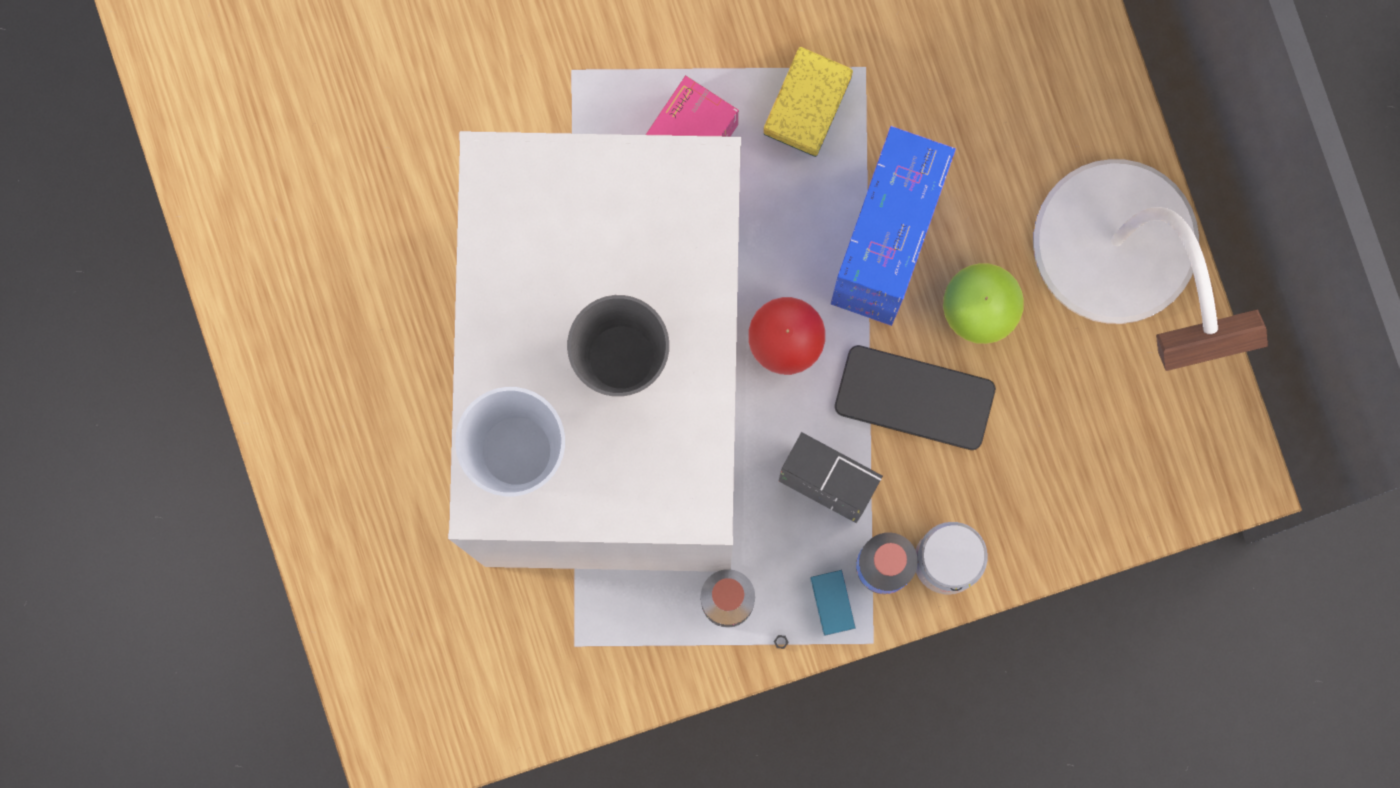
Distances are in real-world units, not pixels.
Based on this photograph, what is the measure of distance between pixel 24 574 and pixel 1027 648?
1184mm

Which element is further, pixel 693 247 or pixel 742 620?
pixel 742 620

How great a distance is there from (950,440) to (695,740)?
2.848ft

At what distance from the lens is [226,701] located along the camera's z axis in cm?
429.2

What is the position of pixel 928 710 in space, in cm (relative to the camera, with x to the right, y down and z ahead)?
(26.8, 37.1, 428.8)

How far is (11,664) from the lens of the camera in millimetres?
4298

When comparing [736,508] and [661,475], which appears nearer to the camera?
[661,475]

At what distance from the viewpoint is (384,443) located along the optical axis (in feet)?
11.640

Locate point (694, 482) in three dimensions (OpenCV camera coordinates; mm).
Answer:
(-5, 74, 3058)

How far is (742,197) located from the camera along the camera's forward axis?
3568 mm

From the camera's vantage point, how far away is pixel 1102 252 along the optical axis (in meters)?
3.544

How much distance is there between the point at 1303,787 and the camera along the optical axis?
4277mm

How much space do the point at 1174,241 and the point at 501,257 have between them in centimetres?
78.3

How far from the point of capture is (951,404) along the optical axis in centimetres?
353.9

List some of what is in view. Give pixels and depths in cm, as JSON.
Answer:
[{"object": "sponge", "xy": [807, 101], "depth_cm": 354.2}, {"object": "block", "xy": [832, 602], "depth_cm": 350.6}]

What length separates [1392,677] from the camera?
4289 millimetres

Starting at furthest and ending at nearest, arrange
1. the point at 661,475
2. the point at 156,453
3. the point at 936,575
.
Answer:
the point at 156,453
the point at 936,575
the point at 661,475

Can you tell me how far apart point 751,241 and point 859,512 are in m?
0.326
